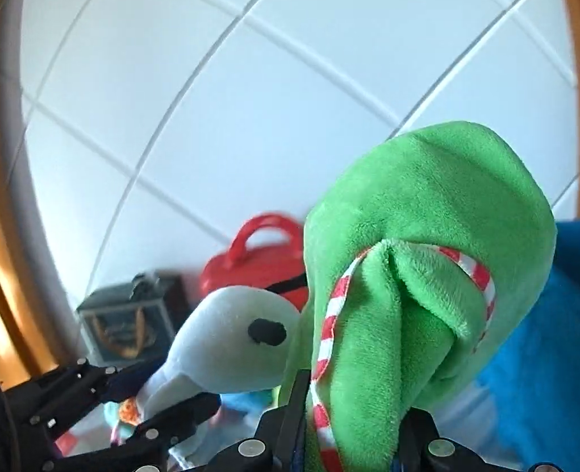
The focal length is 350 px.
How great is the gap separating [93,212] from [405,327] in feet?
2.991

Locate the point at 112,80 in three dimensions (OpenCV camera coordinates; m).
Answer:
(-0.437, -0.384, 0.711)

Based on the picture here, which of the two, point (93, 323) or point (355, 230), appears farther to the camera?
point (93, 323)

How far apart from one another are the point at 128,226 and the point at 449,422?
0.816m

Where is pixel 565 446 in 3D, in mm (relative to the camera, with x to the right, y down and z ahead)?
(233, 176, 189)

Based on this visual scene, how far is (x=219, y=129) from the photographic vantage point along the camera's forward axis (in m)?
0.733

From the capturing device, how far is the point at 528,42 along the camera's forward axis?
594mm

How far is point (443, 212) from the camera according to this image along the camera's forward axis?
0.094 m

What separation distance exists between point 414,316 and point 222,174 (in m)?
0.717

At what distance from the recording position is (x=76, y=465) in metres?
0.106

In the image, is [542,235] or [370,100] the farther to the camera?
[370,100]

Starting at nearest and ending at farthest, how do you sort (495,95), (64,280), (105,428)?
(105,428), (495,95), (64,280)

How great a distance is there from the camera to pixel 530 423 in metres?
0.261

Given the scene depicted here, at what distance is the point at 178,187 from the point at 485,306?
77.0cm

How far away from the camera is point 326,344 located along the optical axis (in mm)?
89

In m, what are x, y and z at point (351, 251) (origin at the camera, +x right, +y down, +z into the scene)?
(0.017, 0.004, 0.099)

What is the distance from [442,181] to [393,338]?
5.0 cm

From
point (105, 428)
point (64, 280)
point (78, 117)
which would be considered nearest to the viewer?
point (105, 428)

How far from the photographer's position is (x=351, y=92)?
0.688 metres

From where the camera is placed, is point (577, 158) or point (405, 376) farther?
point (577, 158)

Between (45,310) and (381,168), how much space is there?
110.0 cm

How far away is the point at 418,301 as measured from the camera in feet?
0.288

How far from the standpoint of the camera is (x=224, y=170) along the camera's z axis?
0.761 metres
